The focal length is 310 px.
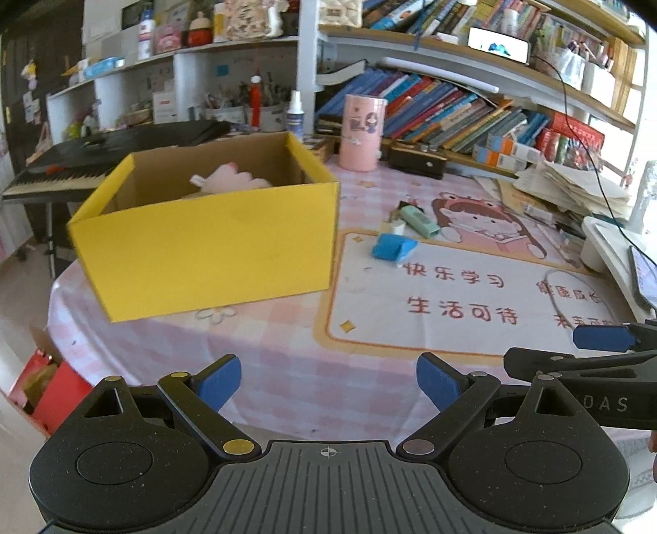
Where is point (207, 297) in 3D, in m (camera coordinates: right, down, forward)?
(-0.117, 0.014, 0.274)

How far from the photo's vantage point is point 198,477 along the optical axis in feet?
0.156

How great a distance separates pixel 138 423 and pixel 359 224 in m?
0.402

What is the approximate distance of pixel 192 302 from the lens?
10.71 inches

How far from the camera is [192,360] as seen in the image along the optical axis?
0.293 meters

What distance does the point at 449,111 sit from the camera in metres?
0.660

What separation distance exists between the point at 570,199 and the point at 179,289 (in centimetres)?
76.1

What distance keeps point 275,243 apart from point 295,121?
41.6cm

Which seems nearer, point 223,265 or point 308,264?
point 223,265

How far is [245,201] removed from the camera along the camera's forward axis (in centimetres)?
22.6

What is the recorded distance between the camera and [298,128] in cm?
56.8

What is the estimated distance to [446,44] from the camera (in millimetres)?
501

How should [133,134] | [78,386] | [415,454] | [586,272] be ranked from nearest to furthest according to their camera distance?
[415,454] < [586,272] < [78,386] < [133,134]

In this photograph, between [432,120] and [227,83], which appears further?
[227,83]

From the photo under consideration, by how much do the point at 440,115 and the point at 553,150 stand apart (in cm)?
36.8

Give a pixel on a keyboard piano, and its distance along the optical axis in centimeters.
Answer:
[81,163], 62.7 centimeters

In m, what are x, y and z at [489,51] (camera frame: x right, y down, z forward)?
(0.375, -0.547, 0.495)

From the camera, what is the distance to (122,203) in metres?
0.303
